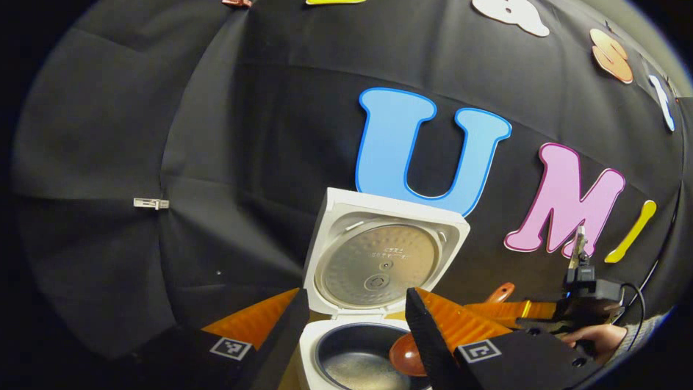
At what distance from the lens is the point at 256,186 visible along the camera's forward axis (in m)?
0.583

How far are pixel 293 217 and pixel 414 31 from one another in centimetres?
61.4

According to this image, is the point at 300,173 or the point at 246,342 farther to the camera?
the point at 300,173

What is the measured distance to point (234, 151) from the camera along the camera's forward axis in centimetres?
56.4

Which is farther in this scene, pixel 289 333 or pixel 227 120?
pixel 227 120

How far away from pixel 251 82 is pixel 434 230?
58.4 centimetres

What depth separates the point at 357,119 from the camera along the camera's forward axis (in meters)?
0.486

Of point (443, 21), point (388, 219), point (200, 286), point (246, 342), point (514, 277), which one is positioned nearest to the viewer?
point (246, 342)

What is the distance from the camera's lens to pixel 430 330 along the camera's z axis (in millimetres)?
89

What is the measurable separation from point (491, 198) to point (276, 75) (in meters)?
0.610

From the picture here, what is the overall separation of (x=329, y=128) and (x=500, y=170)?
391 millimetres

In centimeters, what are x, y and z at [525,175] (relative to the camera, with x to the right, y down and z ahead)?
(39.1, -4.6, 40.6)

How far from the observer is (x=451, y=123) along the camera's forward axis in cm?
43.7

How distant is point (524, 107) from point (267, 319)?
1.945ft

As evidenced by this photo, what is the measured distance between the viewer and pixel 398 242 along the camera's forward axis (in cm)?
33.2

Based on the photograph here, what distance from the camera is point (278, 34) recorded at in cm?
48.1

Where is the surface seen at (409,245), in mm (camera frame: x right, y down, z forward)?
(95, 88, 342)

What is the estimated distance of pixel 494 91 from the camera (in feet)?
1.299

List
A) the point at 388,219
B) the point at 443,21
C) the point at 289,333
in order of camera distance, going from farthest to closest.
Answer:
the point at 443,21 > the point at 388,219 > the point at 289,333

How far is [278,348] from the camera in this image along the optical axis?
7.9 centimetres

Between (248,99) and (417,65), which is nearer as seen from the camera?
(417,65)

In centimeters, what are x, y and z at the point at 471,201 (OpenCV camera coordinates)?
(26.4, 1.8, 44.9)

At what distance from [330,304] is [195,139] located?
0.546 m
